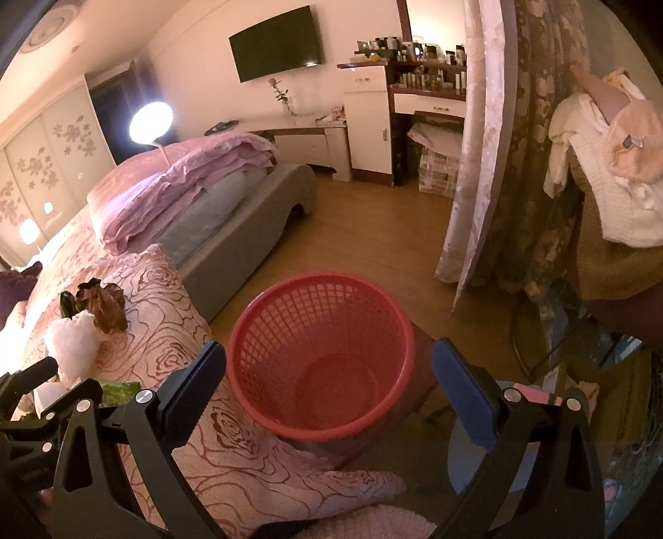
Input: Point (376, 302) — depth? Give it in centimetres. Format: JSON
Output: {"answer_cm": 30.4}
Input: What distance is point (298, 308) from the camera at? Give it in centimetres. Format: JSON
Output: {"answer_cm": 34.5}
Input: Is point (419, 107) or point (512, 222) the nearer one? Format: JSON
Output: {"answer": "point (512, 222)"}
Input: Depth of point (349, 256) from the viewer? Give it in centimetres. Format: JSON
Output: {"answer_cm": 114.0}
